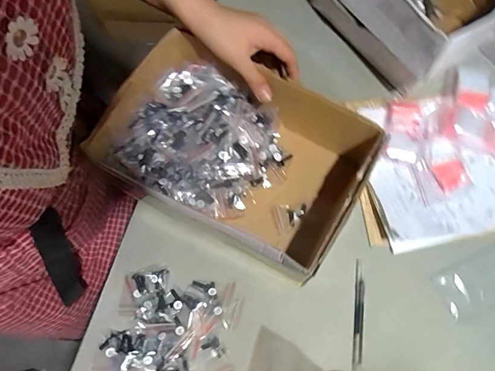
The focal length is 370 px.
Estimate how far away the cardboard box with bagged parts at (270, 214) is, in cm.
47.7
